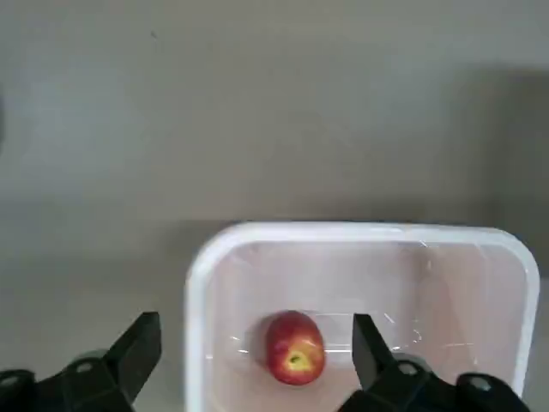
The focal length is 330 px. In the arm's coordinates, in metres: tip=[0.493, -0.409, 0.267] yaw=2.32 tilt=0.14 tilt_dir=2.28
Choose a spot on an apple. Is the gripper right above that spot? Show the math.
Apple: at (294, 343)
Going straight down, the gripper lands at: (242, 223)
Error right in the image ≈ 0.053 m
Error up in the image ≈ -0.128 m
Image right, in the arm's axes = (cos(yaw), sin(yaw)) = (cos(2.32), sin(2.32)) = (-0.681, 0.732)
Image up, in the arm's axes = (-sin(yaw), cos(yaw)) = (-0.732, -0.681)
Move = error right × image right + error up × image up = 0.053 × (-0.681, 0.732) + (-0.128) × (-0.732, -0.681) = (0.058, 0.126) m
New position = tip + move = (0.493, -0.409) + (0.058, 0.126) = (0.551, -0.283) m
Length of the move = √(0.058² + 0.126²) = 0.139 m
Lined up (within 0.02 m)? 0.139 ≥ 0.02, so no
